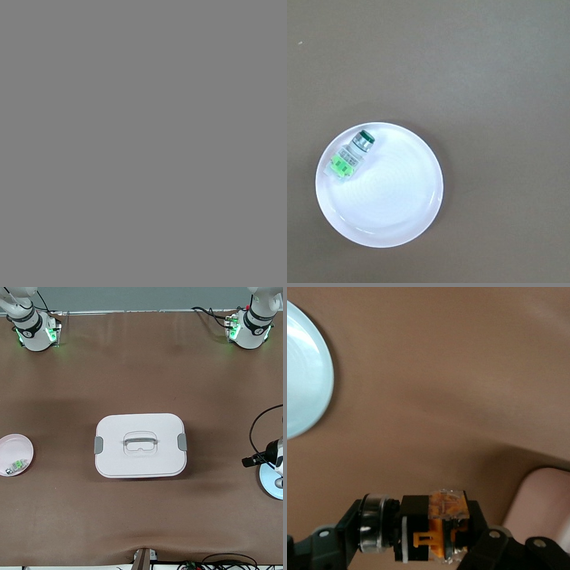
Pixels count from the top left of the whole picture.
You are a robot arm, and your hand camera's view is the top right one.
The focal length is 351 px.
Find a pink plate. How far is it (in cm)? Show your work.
Location: (383, 219)
Endpoints: (333, 139), (425, 230)
Span in pixels = √((425 - 333)² + (230 - 139)²) = 129 px
Actual span ≈ 18.5 cm
Distance from the camera = focal length · actual span / span in pixels = 351 · 18.5 / 129 = 50.3 cm
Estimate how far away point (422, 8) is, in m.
0.463
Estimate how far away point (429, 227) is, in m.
0.528
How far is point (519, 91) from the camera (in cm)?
47.9
